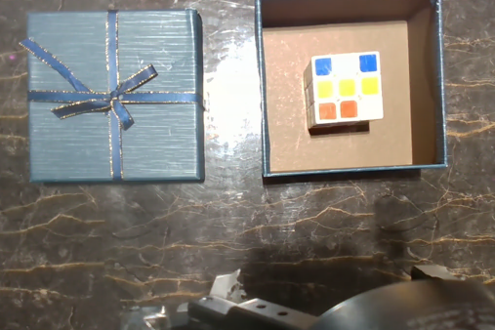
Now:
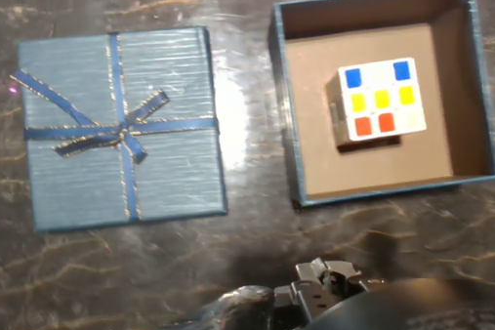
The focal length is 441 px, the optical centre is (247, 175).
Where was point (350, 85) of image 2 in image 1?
[318, 73]
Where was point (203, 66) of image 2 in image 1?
[191, 46]
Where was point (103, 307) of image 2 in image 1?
[87, 254]
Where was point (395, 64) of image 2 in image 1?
[361, 57]
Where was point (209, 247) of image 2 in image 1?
[184, 210]
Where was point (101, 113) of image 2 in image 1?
[96, 82]
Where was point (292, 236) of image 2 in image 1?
[260, 207]
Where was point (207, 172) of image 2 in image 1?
[186, 142]
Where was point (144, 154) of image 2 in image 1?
[131, 122]
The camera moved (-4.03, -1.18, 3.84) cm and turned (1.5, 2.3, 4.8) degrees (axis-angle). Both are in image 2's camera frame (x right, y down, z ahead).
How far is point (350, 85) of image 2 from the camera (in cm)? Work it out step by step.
In image 1: (318, 73)
Lens distortion: small
With the camera's turn undone = (318, 73) rotated by (-1.5, -2.3, -4.8) degrees = (291, 81)
Shift in x = 291 - 350 = -59 px
Pixels from centre = 291 - 247 = 44 px
Depth = (focal length · move right - pixels from centre · move ahead) / shift = (441 · (-4.03) - 44 · 3.84) / (-59) = (-1777.23 - 168.96) / (-59) = -1946.19 / (-59) = 33.0 cm
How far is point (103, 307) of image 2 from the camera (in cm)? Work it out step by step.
In image 1: (87, 254)
Lens distortion: small
With the camera's turn undone = (87, 254) rotated by (-1.5, -2.3, -4.8) degrees = (74, 281)
Shift in x = 74 - 103 = -29 px
Pixels from centre = 74 - 247 = -173 px
Depth = (focal length · move right - pixels from centre · move ahead) / shift = (441 · (-4.03) - (-173) · 3.84) / (-29) = (-1777.23 - (-664.32)) / (-29) = -1112.91 / (-29) = 38.4 cm
